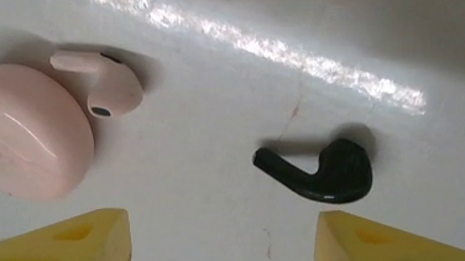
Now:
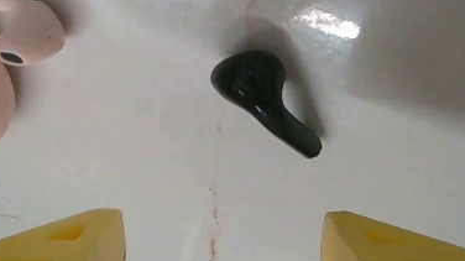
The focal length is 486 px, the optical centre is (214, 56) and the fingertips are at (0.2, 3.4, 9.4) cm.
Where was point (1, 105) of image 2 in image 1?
[83, 153]
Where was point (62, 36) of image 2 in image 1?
[141, 93]
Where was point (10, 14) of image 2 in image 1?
[98, 75]
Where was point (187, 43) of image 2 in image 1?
[246, 99]
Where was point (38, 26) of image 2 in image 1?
[122, 85]
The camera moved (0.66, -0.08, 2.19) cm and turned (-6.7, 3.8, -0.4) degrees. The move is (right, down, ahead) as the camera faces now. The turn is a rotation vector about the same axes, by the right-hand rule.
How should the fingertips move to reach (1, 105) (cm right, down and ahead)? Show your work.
Same point in image 1: (83, 153)
Lens distortion: small
Without the rotation = (83, 153) rotated by (6.7, -3.8, 0.4) degrees = (50, 95)
Shift in x = 50 - 1 = 49 px
Pixels from centre = 50 - 214 = -164 px
Depth = (focal length × move right - pixels from centre × move ahead) / shift = (486 × 0.66 - (-164) × 2.19) / 49 = (320.76 - (-359.16)) / 49 = 679.92 / 49 = 13.9 cm
Right of the camera = (x - centre x) × depth / focal length = (1 - 214) × 13.9 / 486 = -6.1 cm
Down from the camera = (y - centre y) × depth / focal length = (105 - 56) × 13.9 / 486 = 1.4 cm
From the fingertips = (right, down, depth) - fingertips = (-6.1, 1.4, 13.9) - (0.2, 3.4, 9.4) = (-6.3, -2.0, 4.5) cm
If I closed now, would that point be between the fingertips? no
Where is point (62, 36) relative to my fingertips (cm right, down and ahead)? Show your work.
Same point in image 1: (141, 93)
Lens distortion: small
Without the rotation = (141, 93) rotated by (6.7, -3.8, 0.4) degrees = (108, 36)
Shift in x = 108 - 62 = 46 px
Pixels from centre = 108 - 214 = -106 px
Depth = (focal length × move right - pixels from centre × move ahead) / shift = (486 × 0.66 - (-106) × 2.19) / 46 = (320.76 - (-232.14)) / 46 = 552.9 / 46 = 12.0 cm
Right of the camera = (x - centre x) × depth / focal length = (62 - 214) × 12.0 / 486 = -3.8 cm
Down from the camera = (y - centre y) × depth / focal length = (36 - 56) × 12.0 / 486 = -0.5 cm
From the fingertips = (right, down, depth) - fingertips = (-3.8, -0.5, 12.0) - (0.2, 3.4, 9.4) = (-4.0, -3.9, 2.6) cm
If I closed now, would that point be between the fingertips? no
